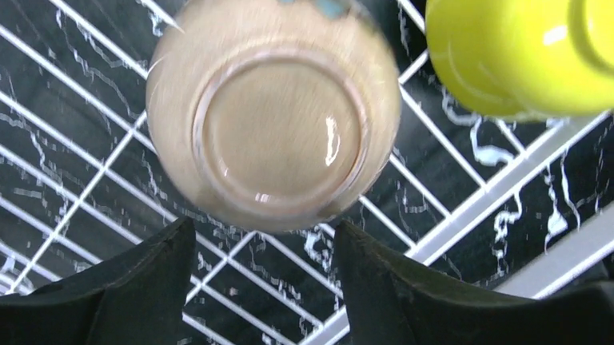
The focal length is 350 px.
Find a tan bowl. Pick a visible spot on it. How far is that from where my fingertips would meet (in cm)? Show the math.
Where the fingertips would meet: pixel (263, 225), depth ≈ 14.9 cm
Tan bowl: pixel (276, 126), depth ≈ 11.3 cm
Ahead = object depth - fingertip depth = 11.3 - 14.9 = -3.6 cm
Right of the fingertips ≈ 0.5 cm
Down from the fingertips ≈ -3.7 cm
Total distance = sqrt(ahead^2 + right^2 + down^2) = sqrt((-3.6)^2 + 0.5^2 + (-3.7)^2) = 5.2 cm
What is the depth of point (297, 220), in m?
0.12
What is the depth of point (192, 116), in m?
0.11
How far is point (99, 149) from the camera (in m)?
0.22
